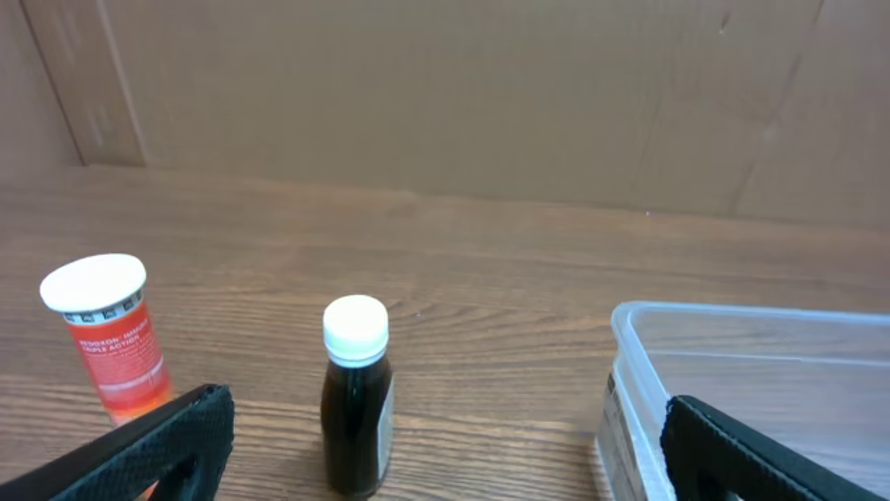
Question: If a text caption were centered exactly between the dark bottle located at (356, 394) and the white round cap located at (98, 280), on which side of the caption would the white round cap located at (98, 280) be: left or right?
Answer: left

Question: Swiping the dark bottle located at (356, 394) away from the gripper: right or left, from the camera's view?
Answer: left

Question: I want a half-size crop that includes the part of the container located at (786, 366). Which half do I discard, right or left?
Answer: left

